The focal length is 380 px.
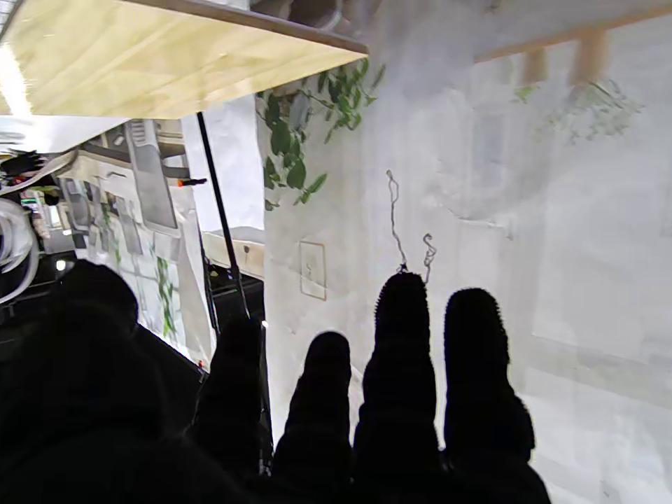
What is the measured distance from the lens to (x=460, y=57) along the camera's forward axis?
568mm

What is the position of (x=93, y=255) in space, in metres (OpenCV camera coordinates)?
(-1.819, 0.023, 2.715)

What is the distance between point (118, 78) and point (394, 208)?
0.462 meters

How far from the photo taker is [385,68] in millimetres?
660

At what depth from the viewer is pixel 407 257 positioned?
0.664 meters

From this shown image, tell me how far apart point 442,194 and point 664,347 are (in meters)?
0.320

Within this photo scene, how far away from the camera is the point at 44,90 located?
1.110 feet

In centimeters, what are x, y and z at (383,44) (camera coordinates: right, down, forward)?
(7.7, -34.4, 65.8)

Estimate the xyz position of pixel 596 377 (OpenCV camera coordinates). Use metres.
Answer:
(0.311, 0.152, 0.479)

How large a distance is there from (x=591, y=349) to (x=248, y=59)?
0.498 meters

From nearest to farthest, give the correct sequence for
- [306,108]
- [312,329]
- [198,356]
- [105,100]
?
[105,100] < [306,108] < [312,329] < [198,356]

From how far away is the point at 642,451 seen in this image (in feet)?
1.486

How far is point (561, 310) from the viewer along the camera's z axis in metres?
0.502

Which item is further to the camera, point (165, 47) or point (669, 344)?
point (669, 344)

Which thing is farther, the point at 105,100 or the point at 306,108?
the point at 306,108

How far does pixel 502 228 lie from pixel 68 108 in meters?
0.564

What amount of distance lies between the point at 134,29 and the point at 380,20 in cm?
53.1

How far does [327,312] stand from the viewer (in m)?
0.843

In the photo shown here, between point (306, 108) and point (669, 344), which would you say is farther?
point (306, 108)

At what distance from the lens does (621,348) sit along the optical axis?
46.1 centimetres

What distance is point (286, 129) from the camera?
875mm

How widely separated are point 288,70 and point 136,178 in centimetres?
166.2

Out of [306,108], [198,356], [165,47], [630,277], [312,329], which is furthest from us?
[198,356]
